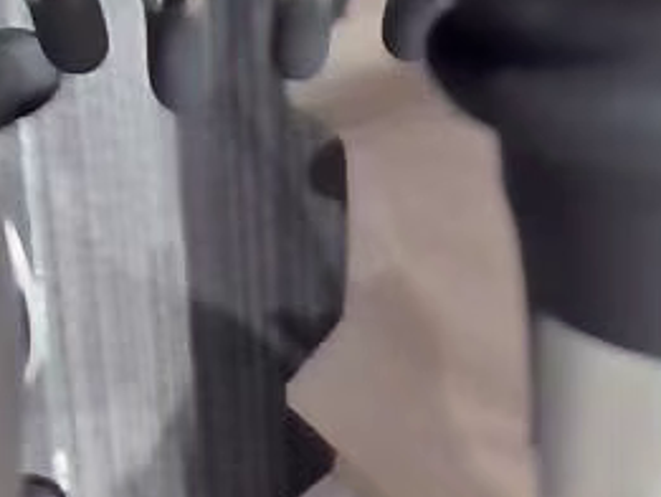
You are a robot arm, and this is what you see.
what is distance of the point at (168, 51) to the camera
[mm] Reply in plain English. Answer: The estimated depth of the point at (168, 51) from the camera is 160 mm.
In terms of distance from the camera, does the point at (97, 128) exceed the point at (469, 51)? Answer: Yes
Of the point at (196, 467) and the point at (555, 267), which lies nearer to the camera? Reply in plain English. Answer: The point at (196, 467) and the point at (555, 267) differ in depth, and the closer of them is the point at (555, 267).
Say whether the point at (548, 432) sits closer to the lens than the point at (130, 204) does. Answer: Yes
